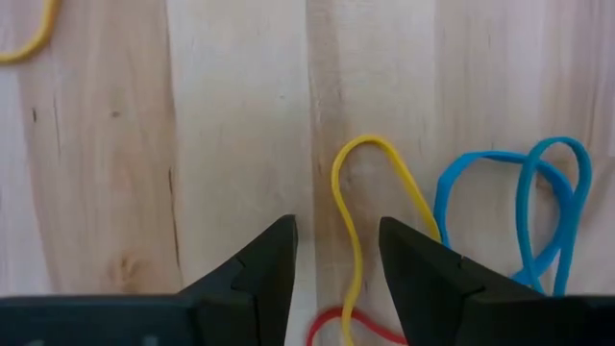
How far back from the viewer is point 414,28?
0.092 meters

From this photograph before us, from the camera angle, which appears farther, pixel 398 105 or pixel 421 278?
pixel 398 105

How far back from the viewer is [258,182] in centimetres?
9.3

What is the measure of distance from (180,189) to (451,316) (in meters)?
0.076

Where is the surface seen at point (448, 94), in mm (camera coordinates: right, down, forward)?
(43, -25, 97)

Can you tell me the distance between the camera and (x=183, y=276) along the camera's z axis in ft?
0.308

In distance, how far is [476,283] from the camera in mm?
62

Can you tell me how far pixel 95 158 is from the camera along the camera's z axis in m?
0.085

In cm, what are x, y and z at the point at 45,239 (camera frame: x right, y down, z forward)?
(-7.4, 1.8, 8.7)

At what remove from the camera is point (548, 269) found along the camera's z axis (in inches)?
4.42

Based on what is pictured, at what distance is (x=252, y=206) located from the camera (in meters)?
0.093

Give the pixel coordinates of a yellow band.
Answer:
(360, 208)

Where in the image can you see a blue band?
[524,211]

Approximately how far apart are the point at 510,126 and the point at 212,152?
9.5 centimetres

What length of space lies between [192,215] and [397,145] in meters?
0.065

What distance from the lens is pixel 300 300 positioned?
0.330 ft

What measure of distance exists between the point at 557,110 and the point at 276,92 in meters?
0.094
